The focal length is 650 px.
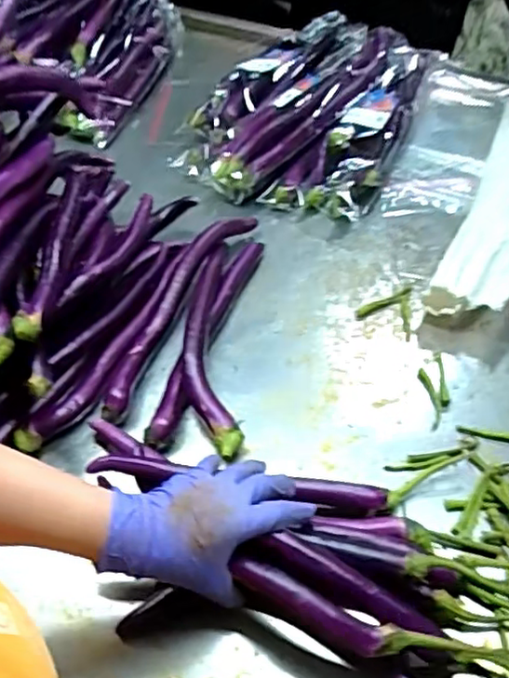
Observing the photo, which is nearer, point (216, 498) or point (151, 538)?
point (151, 538)

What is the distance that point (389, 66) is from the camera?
3.559 feet

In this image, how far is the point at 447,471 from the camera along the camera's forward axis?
0.643 m

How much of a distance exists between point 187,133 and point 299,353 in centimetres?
49.1

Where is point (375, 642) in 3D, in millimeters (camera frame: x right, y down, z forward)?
(93, 232, 462)

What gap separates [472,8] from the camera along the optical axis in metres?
1.429

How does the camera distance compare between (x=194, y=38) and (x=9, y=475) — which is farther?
(x=194, y=38)

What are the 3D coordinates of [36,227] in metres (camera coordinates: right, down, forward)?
(-0.252, -0.122, 0.799)

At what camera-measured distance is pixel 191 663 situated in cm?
51.0

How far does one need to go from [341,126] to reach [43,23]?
0.611 m

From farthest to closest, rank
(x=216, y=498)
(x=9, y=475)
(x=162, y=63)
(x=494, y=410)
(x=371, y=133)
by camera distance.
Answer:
(x=162, y=63)
(x=371, y=133)
(x=494, y=410)
(x=216, y=498)
(x=9, y=475)

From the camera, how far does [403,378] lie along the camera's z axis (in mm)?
744

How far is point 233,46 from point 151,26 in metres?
0.155

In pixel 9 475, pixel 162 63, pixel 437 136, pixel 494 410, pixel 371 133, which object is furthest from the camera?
pixel 162 63

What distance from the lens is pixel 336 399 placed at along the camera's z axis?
718 millimetres

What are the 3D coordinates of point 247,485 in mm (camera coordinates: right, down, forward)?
(-5, 125, 537)

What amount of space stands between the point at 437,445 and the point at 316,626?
25.6 cm

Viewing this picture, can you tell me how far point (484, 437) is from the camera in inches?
26.43

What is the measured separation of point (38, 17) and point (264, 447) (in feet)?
3.170

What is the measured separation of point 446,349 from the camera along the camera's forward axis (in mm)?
769

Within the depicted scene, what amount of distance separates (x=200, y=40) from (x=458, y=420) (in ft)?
3.233

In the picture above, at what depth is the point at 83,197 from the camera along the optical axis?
839 millimetres

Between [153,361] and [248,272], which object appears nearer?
[153,361]
